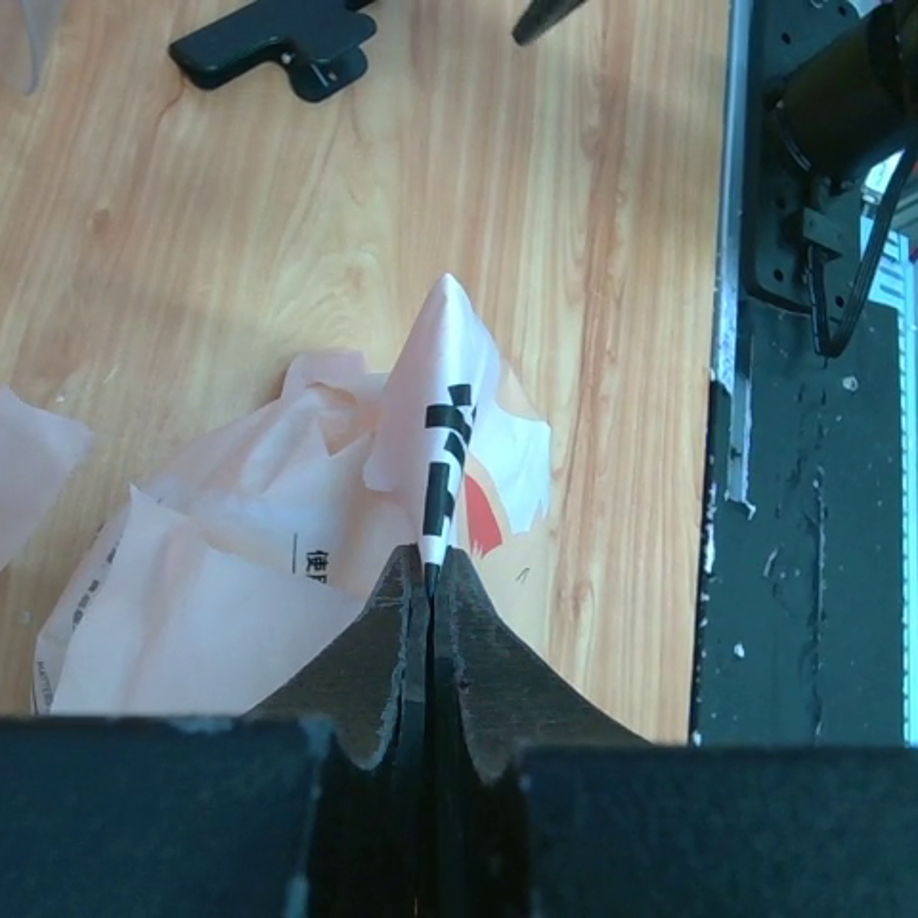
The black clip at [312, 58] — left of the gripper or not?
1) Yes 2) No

1

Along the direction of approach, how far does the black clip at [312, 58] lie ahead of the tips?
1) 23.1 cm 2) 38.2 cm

1

